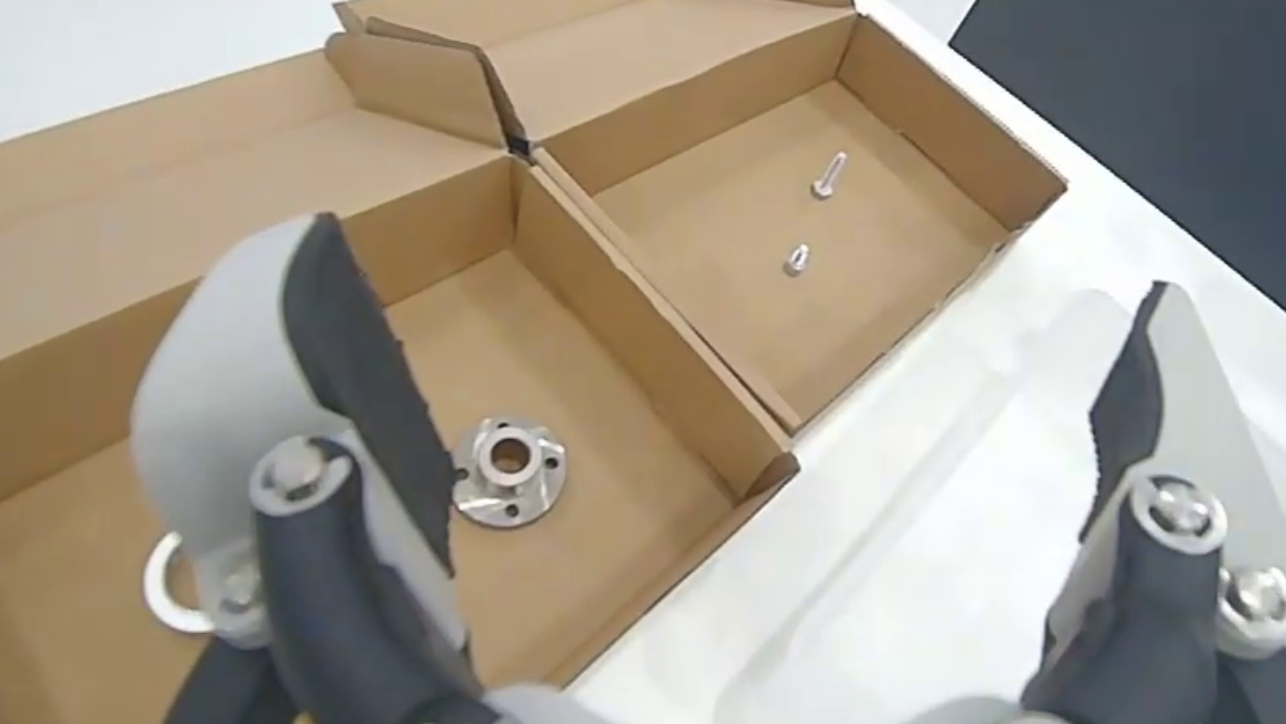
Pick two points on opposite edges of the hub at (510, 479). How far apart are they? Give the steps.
Real size: about 5.2 cm
Opposite edges: (508, 528), (513, 419)
Size in the image = sqrt((513 - 508)^2 + (528 - 419)^2) = 109 px
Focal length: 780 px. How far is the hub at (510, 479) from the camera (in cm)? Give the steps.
Distance from the camera = focal length * real size / size in the image = 780 * 5.2 / 109 = 37.2 cm
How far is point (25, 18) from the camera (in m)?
1.279
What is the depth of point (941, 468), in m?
0.468
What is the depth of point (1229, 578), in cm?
7.9
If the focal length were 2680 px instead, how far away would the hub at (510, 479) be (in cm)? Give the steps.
Distance from the camera = focal length * real size / size in the image = 2680 * 5.2 / 109 = 127.9 cm
